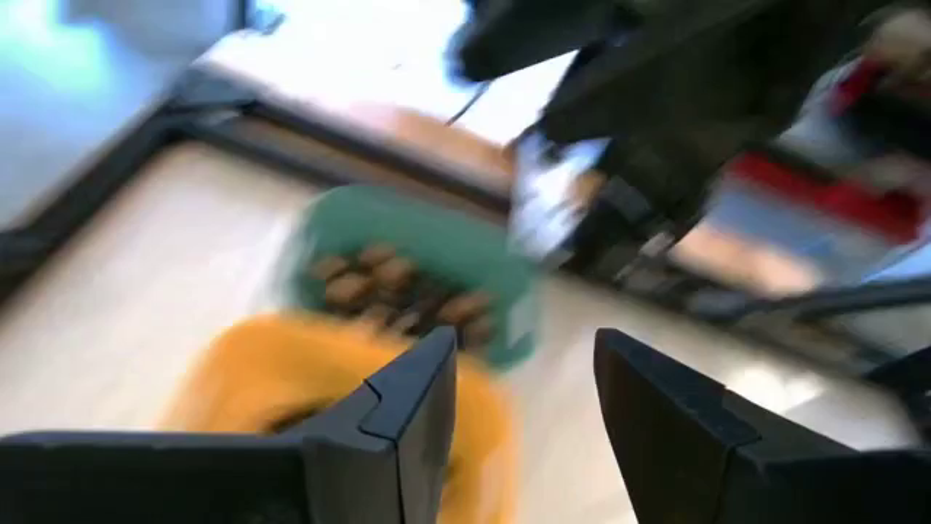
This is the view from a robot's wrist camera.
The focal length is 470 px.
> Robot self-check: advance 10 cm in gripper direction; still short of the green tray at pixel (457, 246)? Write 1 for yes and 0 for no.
1
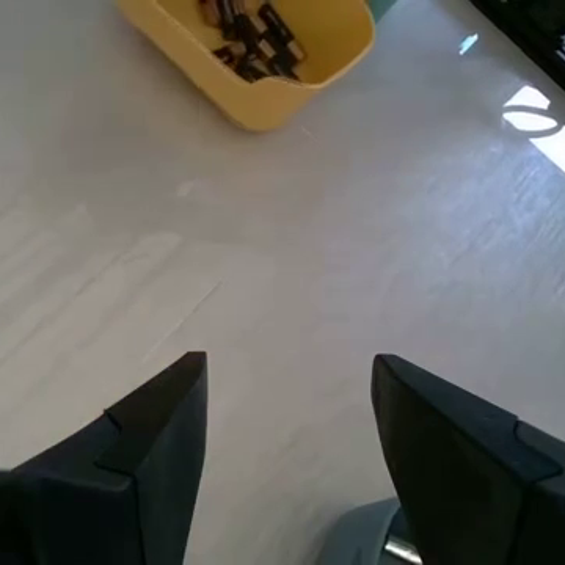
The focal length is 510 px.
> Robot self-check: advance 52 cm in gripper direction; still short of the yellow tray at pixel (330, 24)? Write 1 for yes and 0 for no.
0
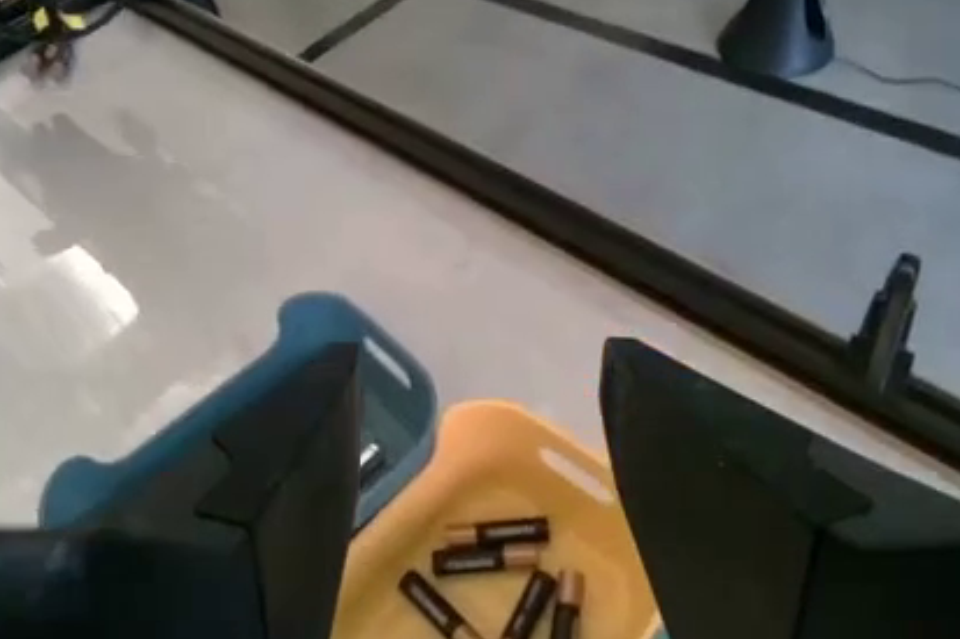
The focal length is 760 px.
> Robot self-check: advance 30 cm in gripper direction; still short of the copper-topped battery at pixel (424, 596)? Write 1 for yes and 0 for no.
0
